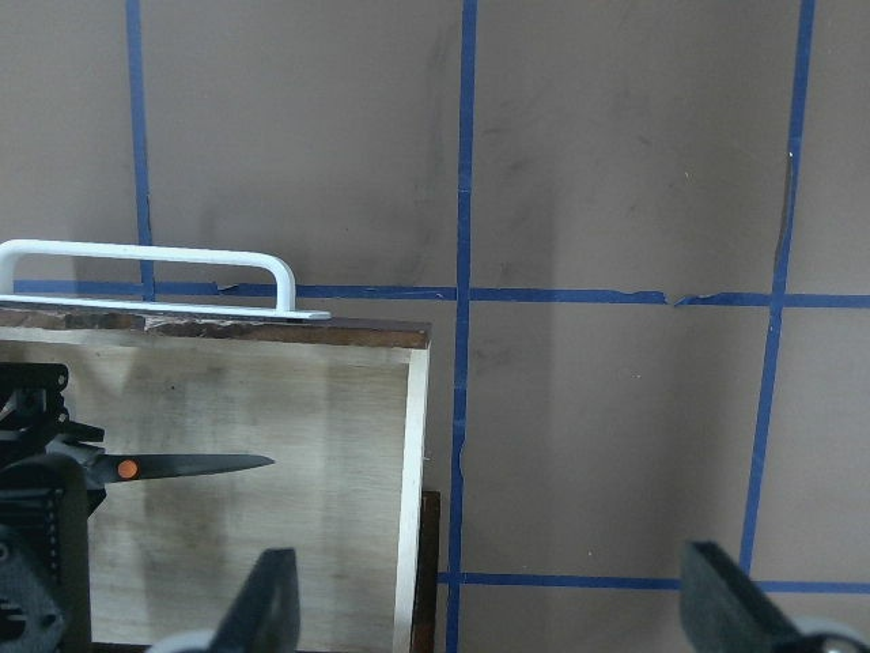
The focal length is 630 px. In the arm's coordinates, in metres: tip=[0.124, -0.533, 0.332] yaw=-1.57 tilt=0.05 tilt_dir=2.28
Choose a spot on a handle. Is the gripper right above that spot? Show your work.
Handle: pixel (14, 250)
Spot straight below the gripper: (470, 346)
Error right in the picture ≈ -0.250 m
Error up in the picture ≈ 0.081 m
Picture right, in the arm's axes = (cos(yaw), sin(yaw)) = (cos(-1.57), sin(-1.57)) = (0.001, -1.000)
Picture up, in the arm's axes = (-sin(yaw), cos(yaw)) = (1.000, 0.001)
Move = error right · picture right + error up · picture up = -0.250 · (0.001, -1.000) + 0.081 · (1.000, 0.001) = (0.081, 0.250) m
New position = tip + move = (0.124, -0.533) + (0.081, 0.250) = (0.205, -0.283) m
Length of the move = √(0.081² + 0.250²) = 0.263 m
Lined up (within 0.02 m)? 0.263 ≥ 0.02, so no
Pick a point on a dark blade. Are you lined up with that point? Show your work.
Dark blade: pixel (150, 465)
Spot straight below the gripper: (470, 346)
Error right in the picture ≈ -0.181 m
Error up in the picture ≈ -0.039 m
Picture right, in the arm's axes = (cos(yaw), sin(yaw)) = (cos(-1.57), sin(-1.57)) = (0.001, -1.000)
Picture up, in the arm's axes = (-sin(yaw), cos(yaw)) = (1.000, 0.001)
Move = error right · picture right + error up · picture up = -0.181 · (0.001, -1.000) + (-0.039) · (1.000, 0.001) = (-0.039, 0.181) m
New position = tip + move = (0.124, -0.533) + (-0.039, 0.181) = (0.085, -0.352) m
Length of the move = √((-0.039)² + 0.181²) = 0.185 m
Lined up (within 0.02 m)? 0.185 ≥ 0.02, so no
